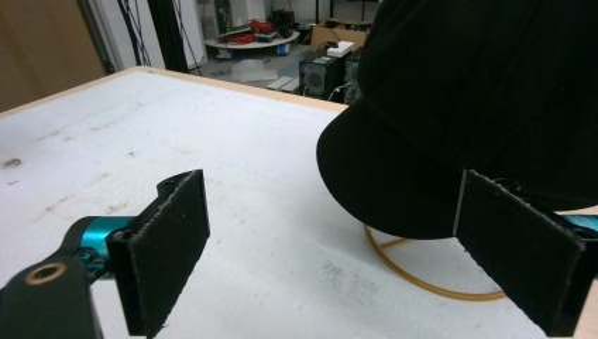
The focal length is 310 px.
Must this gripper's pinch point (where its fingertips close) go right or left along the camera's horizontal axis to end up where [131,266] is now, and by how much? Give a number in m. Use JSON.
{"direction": "left", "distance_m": 0.042}

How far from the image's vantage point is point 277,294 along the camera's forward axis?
25.3 cm

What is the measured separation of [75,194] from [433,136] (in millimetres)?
395

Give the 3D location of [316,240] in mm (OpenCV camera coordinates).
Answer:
(17, 70, 298)

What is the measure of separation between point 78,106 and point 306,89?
1.282m

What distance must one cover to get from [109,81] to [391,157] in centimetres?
69.2

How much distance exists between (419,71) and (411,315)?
7.16 inches

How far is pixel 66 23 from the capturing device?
5.308ft

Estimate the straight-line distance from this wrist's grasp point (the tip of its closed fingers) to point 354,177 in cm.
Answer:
11.6

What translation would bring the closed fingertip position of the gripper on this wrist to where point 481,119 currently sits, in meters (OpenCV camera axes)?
(0.081, -0.031, 0.037)

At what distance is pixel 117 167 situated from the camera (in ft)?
1.326

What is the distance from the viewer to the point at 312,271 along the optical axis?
270 mm

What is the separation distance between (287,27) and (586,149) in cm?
321.1

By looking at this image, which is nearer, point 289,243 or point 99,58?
point 289,243

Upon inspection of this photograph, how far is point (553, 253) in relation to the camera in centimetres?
6.3

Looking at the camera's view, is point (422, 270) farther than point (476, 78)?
Yes

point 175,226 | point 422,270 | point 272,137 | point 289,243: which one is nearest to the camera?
point 175,226

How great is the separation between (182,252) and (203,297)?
197 millimetres

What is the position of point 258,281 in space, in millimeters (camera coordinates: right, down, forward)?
(-34, 97, 263)

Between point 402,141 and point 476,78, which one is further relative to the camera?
point 402,141

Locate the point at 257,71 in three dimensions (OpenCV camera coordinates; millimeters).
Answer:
(-342, -806, 2531)

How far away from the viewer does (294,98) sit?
582mm

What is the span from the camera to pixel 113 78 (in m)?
0.708

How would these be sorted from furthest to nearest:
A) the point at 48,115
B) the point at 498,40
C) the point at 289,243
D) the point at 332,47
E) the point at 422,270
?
the point at 332,47
the point at 48,115
the point at 289,243
the point at 422,270
the point at 498,40

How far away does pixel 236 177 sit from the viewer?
0.381m

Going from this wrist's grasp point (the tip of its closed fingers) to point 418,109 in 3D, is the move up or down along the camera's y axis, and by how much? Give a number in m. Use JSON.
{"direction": "up", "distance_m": 0.040}

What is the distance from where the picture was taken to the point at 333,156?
240 millimetres
